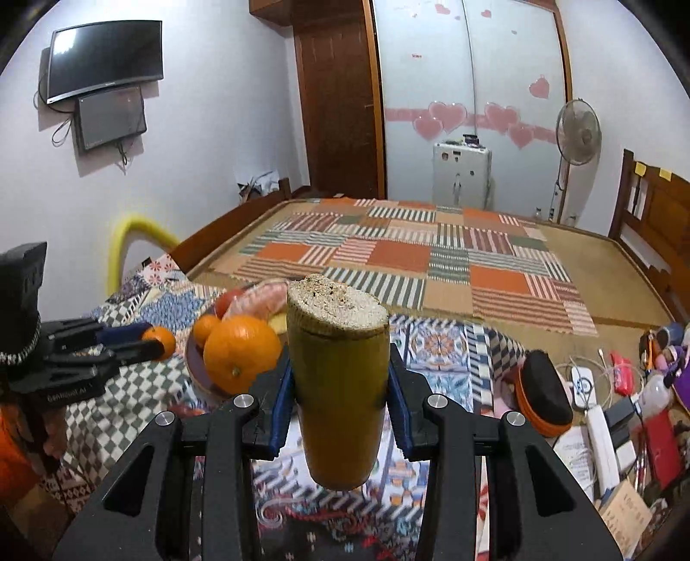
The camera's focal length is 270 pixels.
What's the straight distance from the spot at x=196, y=445 over to the black-and-orange pouch at x=543, y=395? Tell me briefly.

Around 37.8 centimetres, point to point.

Work out how much farther the spot at x=313, y=261 lies from the camera than the black-and-orange pouch at x=543, y=395 does. Tell me briefly.

Something like 56.5 centimetres.

Which is nearer to us in this shot, the spot at x=171, y=227 or the spot at x=232, y=174? Tell me briefly.

The spot at x=171, y=227.

Tell me the distance from the viewpoint to the spot at x=498, y=431. Tell me briefly.

Somewhere near 6.2 centimetres.

farther from camera: the spot at x=332, y=371 or the spot at x=383, y=174? Answer in a sentence.

My answer is the spot at x=383, y=174.

